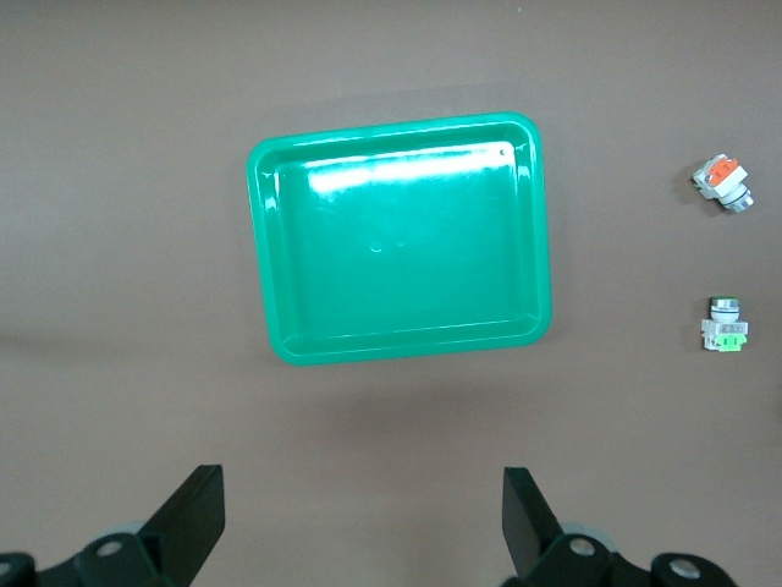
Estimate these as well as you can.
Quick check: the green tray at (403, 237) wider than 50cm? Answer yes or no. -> no
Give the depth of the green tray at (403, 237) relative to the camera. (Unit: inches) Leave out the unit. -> 22.4
